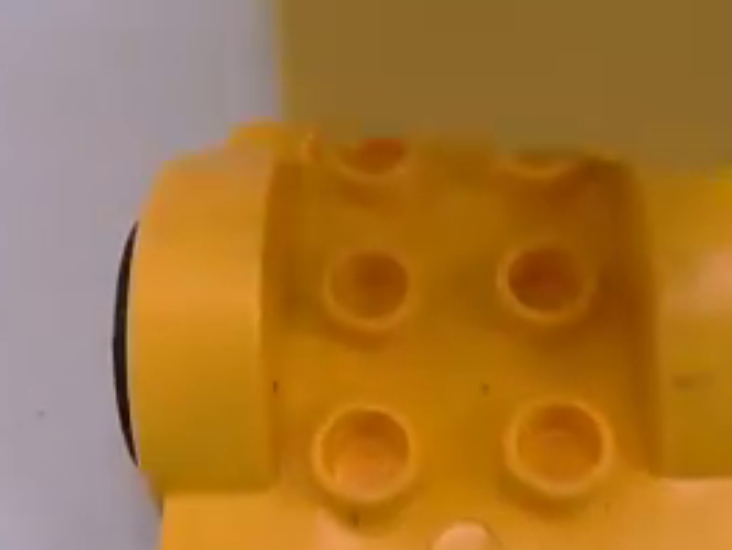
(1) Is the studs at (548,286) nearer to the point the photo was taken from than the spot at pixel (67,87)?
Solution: yes
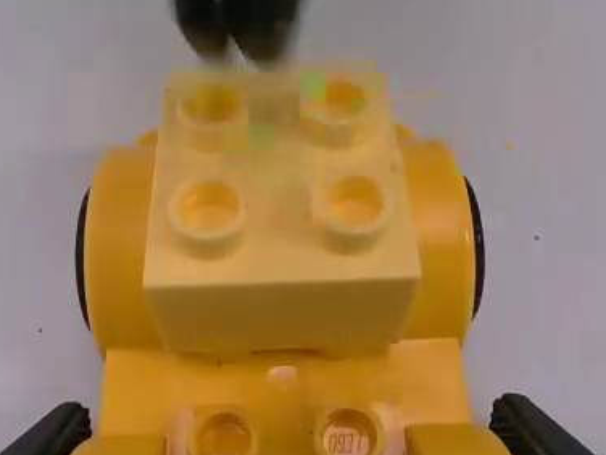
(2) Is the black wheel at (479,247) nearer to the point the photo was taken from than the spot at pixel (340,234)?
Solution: no
